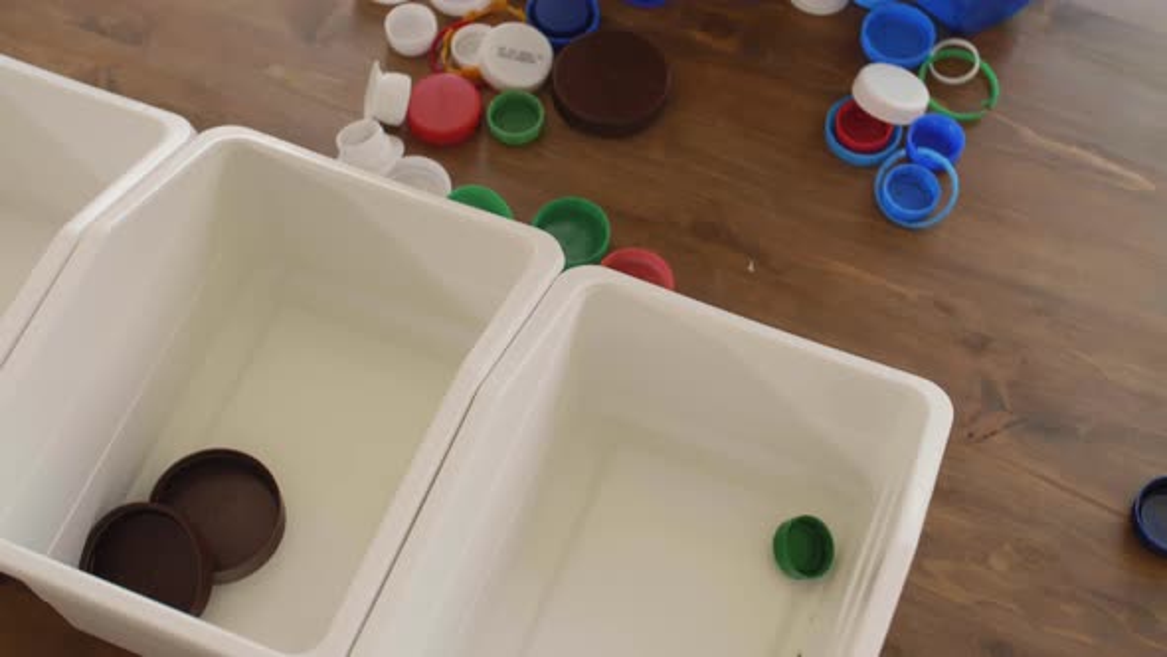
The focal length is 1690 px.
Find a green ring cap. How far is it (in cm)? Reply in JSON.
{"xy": [984, 72], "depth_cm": 94.2}
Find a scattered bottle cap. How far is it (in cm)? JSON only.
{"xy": [151, 557], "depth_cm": 76.3}
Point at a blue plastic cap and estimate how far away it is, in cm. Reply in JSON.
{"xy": [851, 153], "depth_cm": 90.4}
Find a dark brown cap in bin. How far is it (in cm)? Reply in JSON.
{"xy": [226, 507], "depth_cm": 78.3}
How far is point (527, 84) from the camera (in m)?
0.907
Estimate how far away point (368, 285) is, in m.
0.822
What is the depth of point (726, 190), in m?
0.898
